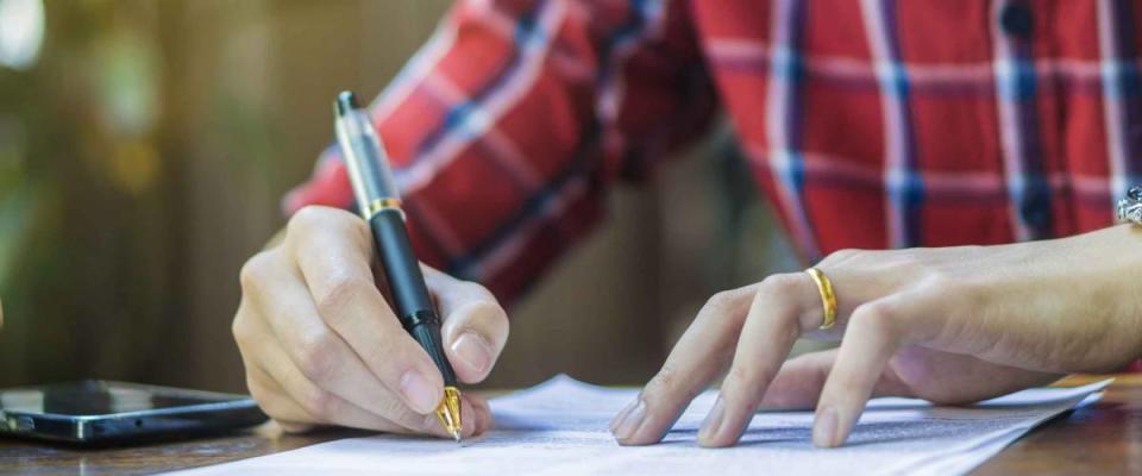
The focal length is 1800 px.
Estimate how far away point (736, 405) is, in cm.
57.0
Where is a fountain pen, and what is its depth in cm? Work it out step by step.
Pixel: (394, 244)
Opposite edges: (342, 94), (458, 439)
Apparent span = sqrt((458 - 342)**2 + (439 - 94)**2) = 364 px
Real span ~ 13.5 cm
Distance from the camera = focal length * real span / apparent span = 1800 * 13.5 / 364 = 66.8 cm
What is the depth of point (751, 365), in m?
0.576
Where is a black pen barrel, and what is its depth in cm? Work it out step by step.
Pixel: (409, 287)
Opposite edges: (380, 210), (447, 384)
Apparent span = sqrt((447 - 380)**2 + (384 - 210)**2) = 186 px
Real span ~ 6.7 cm
Distance from the camera = focal length * real span / apparent span = 1800 * 6.7 / 186 = 64.8 cm
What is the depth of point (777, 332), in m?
0.582
